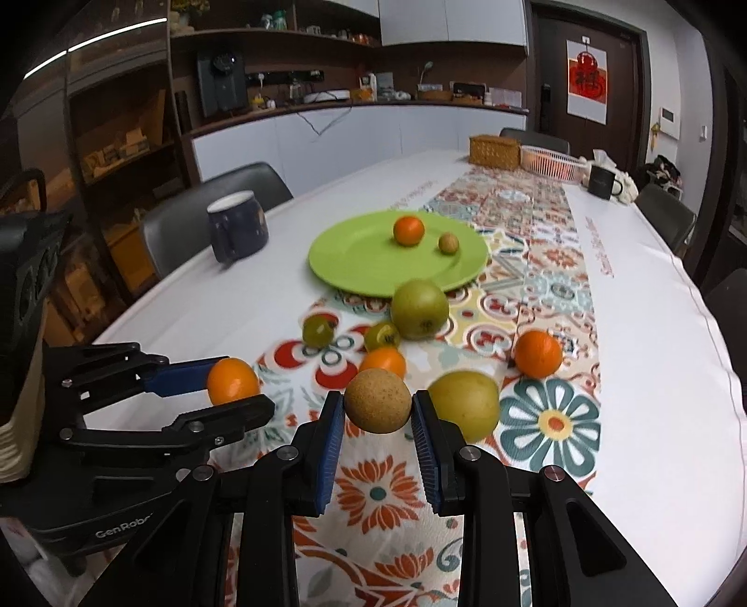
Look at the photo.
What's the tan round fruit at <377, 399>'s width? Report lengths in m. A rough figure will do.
0.03

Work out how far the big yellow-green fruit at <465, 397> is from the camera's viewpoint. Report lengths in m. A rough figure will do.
0.15

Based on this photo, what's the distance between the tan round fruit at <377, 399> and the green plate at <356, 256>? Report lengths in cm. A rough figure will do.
27

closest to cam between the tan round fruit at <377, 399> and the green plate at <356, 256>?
tan round fruit

